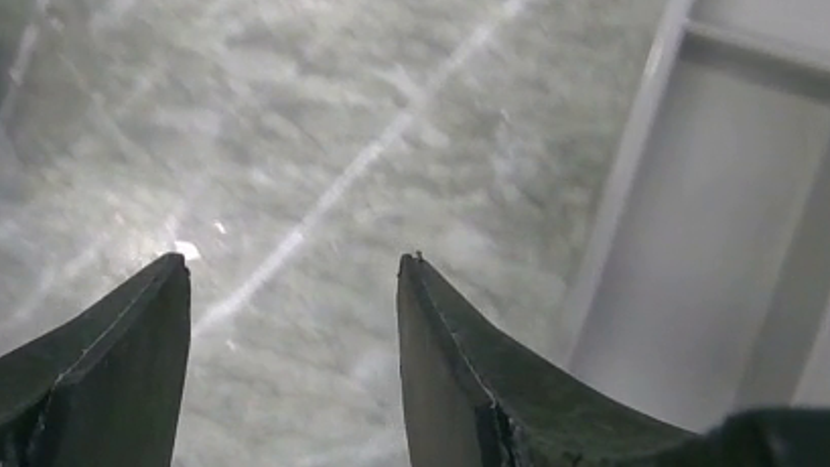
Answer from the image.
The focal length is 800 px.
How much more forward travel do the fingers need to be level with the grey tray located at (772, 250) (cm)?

About 7.1 cm.

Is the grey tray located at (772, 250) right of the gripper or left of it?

Right.

